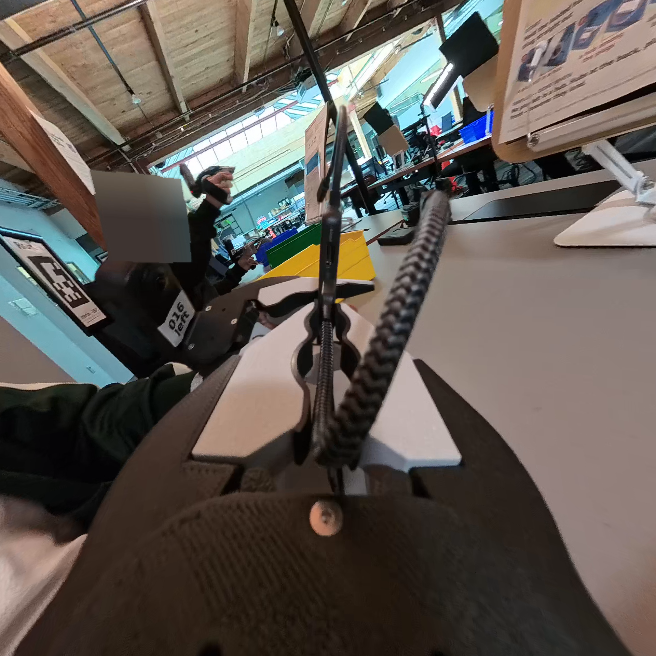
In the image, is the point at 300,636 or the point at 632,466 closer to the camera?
the point at 300,636

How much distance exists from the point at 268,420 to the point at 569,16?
0.46 meters

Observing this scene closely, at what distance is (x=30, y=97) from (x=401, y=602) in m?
5.70

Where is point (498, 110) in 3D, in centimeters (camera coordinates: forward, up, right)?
(35.1, 27.8, 21.8)

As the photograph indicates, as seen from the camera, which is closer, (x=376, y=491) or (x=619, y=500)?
(x=376, y=491)

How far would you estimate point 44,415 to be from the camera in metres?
0.29

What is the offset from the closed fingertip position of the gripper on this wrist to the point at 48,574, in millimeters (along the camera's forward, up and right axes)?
(54, -199, -210)

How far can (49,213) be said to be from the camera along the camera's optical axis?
16.268 feet

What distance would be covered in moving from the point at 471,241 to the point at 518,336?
306 millimetres

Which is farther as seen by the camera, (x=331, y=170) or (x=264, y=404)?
(x=331, y=170)

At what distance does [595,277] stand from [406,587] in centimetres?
37.9

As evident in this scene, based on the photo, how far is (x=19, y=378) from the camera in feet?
9.63

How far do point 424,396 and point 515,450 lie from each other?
165 mm

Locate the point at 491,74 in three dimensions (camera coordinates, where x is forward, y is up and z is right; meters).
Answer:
(1.549, 1.427, 0.918)

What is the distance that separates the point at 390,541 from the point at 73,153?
93.90 inches

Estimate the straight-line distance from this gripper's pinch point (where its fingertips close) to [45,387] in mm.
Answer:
433

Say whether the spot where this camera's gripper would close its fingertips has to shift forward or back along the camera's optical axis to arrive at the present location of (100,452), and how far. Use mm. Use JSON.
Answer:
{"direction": "forward", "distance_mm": 160}

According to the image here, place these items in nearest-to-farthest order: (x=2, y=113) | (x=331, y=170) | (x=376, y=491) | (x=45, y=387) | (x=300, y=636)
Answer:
(x=300, y=636), (x=376, y=491), (x=331, y=170), (x=45, y=387), (x=2, y=113)

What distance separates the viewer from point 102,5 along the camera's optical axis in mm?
2795

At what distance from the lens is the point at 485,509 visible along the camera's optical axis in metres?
0.06

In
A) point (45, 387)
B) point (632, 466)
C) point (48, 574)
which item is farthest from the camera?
point (45, 387)

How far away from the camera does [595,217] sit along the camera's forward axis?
1.240 ft

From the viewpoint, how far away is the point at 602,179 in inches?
18.47

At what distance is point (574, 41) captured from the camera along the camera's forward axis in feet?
0.87

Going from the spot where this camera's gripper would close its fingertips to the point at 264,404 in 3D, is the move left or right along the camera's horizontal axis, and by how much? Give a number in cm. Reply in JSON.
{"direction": "left", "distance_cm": 1.8}

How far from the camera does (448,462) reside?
0.06 m

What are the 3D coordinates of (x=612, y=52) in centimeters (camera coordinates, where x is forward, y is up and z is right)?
(23.8, 23.9, 24.6)
